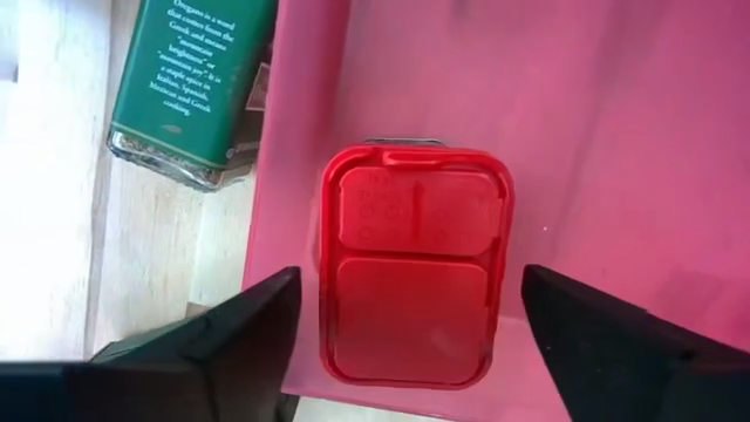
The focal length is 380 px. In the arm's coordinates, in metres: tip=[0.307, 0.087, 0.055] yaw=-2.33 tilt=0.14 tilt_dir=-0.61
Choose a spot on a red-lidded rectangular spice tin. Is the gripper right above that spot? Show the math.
Red-lidded rectangular spice tin: at (413, 279)
Spot straight below the gripper: (413, 280)
Error right in the picture ~ -0.001 m
Error up in the picture ~ 0.006 m
Picture right, in the arm's axes = (cos(yaw), sin(yaw)) = (cos(-2.33), sin(-2.33)) = (-0.688, -0.725)
Picture up, in the arm's axes = (-sin(yaw), cos(yaw)) = (0.725, -0.688)
Move = error right * picture right + error up * picture up = -0.001 * (-0.688, -0.725) + 0.006 * (0.725, -0.688) = (0.005, -0.003) m
Goal = tip + move = (0.307, 0.087) + (0.005, -0.003) = (0.312, 0.084) m
Length of the move = sqrt(0.005**2 + (-0.003)**2) = 0.006 m
Lined up (within 0.02 m)? 0.006 < 0.02, so yes
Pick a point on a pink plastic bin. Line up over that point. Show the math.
Pink plastic bin: at (609, 140)
Spot straight below the gripper: (413, 280)
Error right in the picture ~ 0.092 m
Error up in the picture ~ 0.039 m
Picture right, in the arm's axes = (cos(yaw), sin(yaw)) = (cos(-2.33), sin(-2.33)) = (-0.688, -0.725)
Picture up, in the arm's axes = (-sin(yaw), cos(yaw)) = (0.725, -0.688)
Move = error right * picture right + error up * picture up = 0.092 * (-0.688, -0.725) + 0.039 * (0.725, -0.688) = (-0.035, -0.094) m
Goal = tip + move = (0.307, 0.087) + (-0.035, -0.094) = (0.272, -0.007) m
Length of the move = sqrt((-0.035)**2 + (-0.094)**2) = 0.100 m
Already lined up (within 0.02 m)? 0.100 >= 0.02, so no
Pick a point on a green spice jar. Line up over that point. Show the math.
Green spice jar: at (188, 95)
Spot straight below the gripper: (413, 280)
Error right in the picture ~ -0.074 m
Error up in the picture ~ 0.054 m
Picture right, in the arm's axes = (cos(yaw), sin(yaw)) = (cos(-2.33), sin(-2.33)) = (-0.688, -0.725)
Picture up, in the arm's axes = (-sin(yaw), cos(yaw)) = (0.725, -0.688)
Move = error right * picture right + error up * picture up = -0.074 * (-0.688, -0.725) + 0.054 * (0.725, -0.688) = (0.090, 0.016) m
Goal = tip + move = (0.307, 0.087) + (0.090, 0.016) = (0.397, 0.103) m
Length of the move = sqrt(0.090**2 + 0.016**2) = 0.091 m
Already lined up (within 0.02 m)? 0.091 >= 0.02, so no
